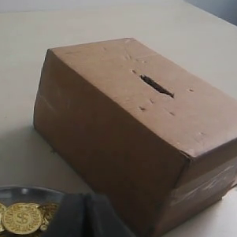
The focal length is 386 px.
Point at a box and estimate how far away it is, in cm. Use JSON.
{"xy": [141, 128], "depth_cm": 33.1}
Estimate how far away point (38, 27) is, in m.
0.761
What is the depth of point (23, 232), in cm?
33.3
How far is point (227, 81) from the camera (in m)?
0.710
